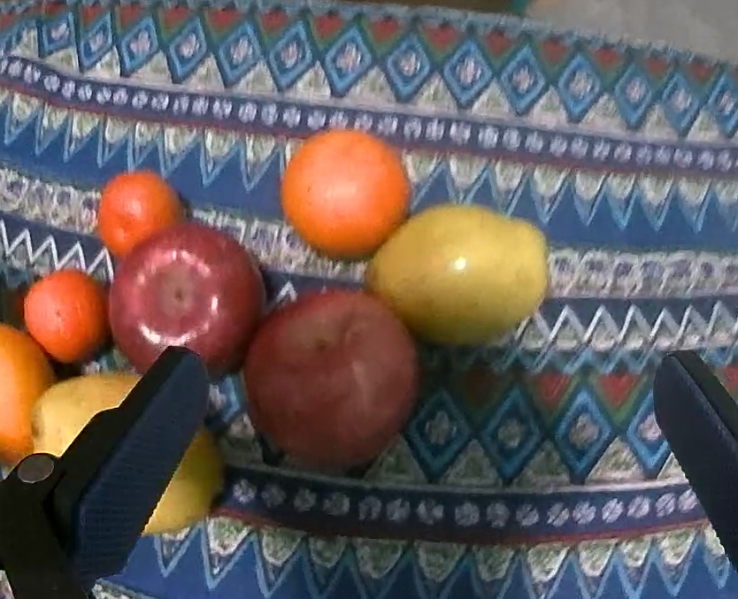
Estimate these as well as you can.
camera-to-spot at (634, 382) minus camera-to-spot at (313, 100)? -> -5.1 cm
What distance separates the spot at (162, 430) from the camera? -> 9.5 cm
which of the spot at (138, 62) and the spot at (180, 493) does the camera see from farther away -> the spot at (138, 62)
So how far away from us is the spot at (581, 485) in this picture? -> 23.8 cm
